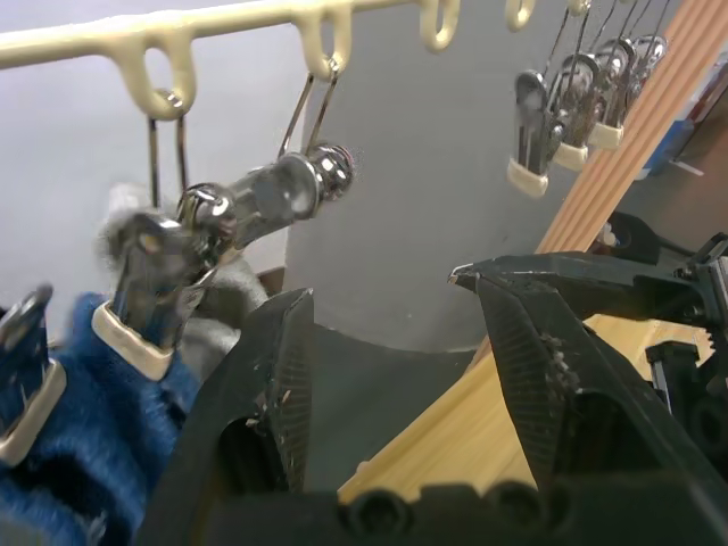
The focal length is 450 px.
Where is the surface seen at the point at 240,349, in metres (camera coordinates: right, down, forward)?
(-0.022, 0.014, 0.078)

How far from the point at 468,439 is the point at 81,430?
0.902ft

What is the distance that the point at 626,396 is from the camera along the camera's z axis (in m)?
0.064

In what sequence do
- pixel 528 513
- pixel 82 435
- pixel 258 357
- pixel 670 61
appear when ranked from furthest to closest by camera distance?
pixel 670 61, pixel 82 435, pixel 258 357, pixel 528 513

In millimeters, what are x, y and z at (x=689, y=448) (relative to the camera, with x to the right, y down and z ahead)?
(44, 25, 61)

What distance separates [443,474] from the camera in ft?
1.007

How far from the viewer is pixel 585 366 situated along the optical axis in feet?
0.223

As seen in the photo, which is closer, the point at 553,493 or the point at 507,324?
the point at 553,493

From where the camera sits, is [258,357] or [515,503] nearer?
[515,503]

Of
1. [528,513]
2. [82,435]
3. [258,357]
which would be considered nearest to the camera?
[528,513]

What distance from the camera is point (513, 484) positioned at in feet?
0.188

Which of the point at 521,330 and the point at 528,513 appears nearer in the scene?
the point at 528,513

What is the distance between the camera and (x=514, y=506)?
53 mm

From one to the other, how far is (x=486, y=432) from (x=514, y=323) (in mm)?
286

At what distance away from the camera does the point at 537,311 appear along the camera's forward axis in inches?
3.15

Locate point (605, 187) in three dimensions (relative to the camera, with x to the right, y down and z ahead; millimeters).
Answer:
(222, -79, 418)

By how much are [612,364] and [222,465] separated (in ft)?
0.196

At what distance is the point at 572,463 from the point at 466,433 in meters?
0.286

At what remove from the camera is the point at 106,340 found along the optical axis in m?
0.124

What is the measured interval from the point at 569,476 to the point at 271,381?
0.048m

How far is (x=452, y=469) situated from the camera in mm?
313

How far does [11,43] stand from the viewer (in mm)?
82
